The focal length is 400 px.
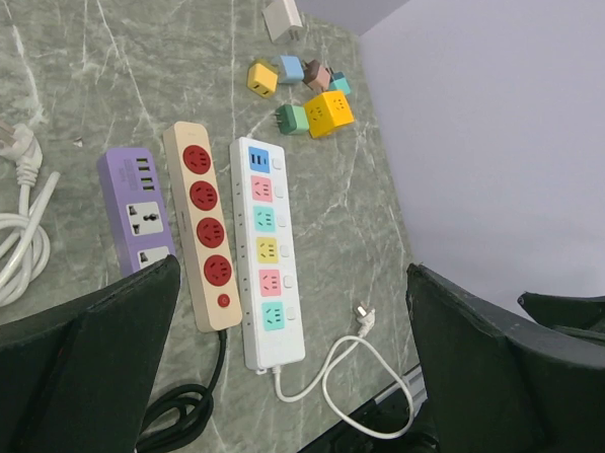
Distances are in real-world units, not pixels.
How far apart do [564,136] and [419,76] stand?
300 millimetres

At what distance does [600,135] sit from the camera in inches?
23.90

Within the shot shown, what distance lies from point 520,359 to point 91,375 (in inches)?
3.58

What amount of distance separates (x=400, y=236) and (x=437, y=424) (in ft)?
2.35

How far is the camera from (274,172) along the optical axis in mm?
557

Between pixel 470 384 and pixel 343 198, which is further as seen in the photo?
pixel 343 198

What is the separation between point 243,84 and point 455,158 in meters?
0.43

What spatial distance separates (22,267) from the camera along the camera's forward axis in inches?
13.34

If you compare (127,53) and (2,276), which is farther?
(127,53)

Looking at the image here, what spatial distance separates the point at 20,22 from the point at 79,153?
0.467 feet

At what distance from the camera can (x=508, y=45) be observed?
684 mm

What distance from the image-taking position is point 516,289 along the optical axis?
715 mm

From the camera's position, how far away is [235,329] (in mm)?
492

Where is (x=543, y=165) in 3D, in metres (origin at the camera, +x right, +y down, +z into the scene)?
(0.412, -0.104, 0.665)

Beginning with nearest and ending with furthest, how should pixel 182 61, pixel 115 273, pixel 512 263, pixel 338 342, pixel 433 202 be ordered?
pixel 115 273
pixel 182 61
pixel 338 342
pixel 512 263
pixel 433 202

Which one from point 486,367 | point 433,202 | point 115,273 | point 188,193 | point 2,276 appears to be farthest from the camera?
point 433,202

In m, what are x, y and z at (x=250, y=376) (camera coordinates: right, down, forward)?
(-0.064, 0.186, 0.492)

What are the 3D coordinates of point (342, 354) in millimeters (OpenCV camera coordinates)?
(60, 194, 602)

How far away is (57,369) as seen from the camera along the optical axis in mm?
79

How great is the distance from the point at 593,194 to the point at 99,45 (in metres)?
0.74

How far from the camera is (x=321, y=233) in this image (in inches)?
25.30

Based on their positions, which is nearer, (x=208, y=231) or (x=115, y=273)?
(x=115, y=273)

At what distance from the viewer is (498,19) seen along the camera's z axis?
2.270ft
